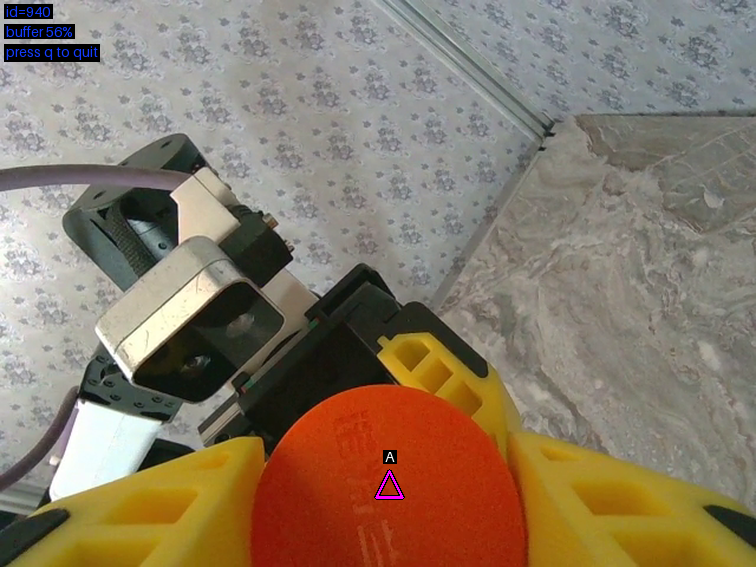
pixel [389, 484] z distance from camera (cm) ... 7.8
